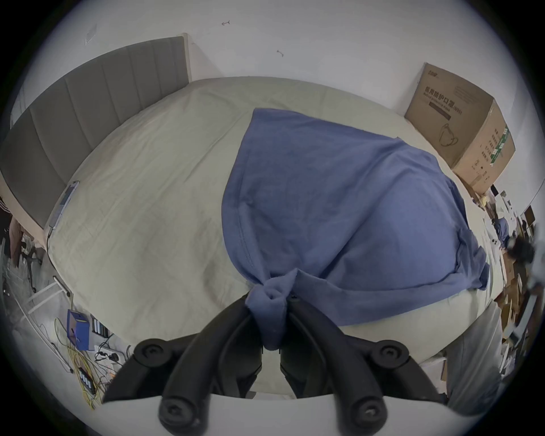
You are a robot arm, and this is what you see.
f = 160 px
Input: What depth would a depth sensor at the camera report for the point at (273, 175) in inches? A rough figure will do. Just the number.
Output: 9
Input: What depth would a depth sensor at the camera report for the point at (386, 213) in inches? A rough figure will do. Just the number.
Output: 8
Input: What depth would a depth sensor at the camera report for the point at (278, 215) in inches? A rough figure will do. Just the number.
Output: 8
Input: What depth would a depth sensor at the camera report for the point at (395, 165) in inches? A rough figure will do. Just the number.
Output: 11
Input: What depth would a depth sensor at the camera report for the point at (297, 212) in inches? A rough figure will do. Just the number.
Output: 8
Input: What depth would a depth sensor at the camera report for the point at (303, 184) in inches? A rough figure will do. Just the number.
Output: 9
